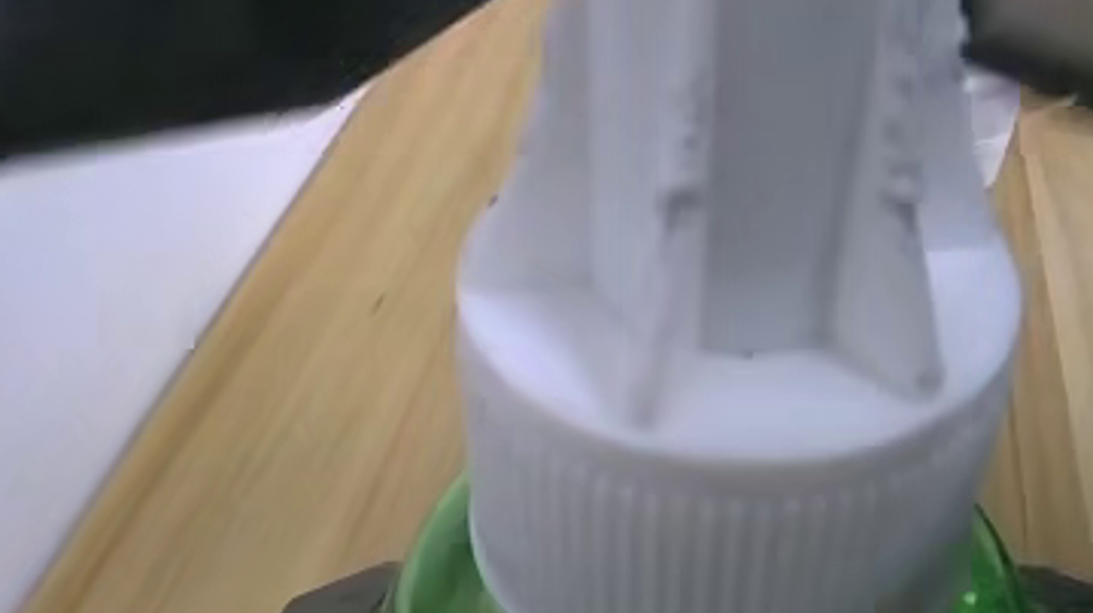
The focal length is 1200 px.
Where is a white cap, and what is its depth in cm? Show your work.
Location: (742, 289)
Edge pixels: (472, 242), (1000, 242)
Size in the image = 1000 - 472 = 528 px
Actual size: about 2.5 cm
Distance = focal length * actual size / size in the image = 1200 * 2.5 / 528 = 5.7 cm
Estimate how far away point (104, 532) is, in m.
0.27
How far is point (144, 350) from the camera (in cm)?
29.7
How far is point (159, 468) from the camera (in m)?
0.28
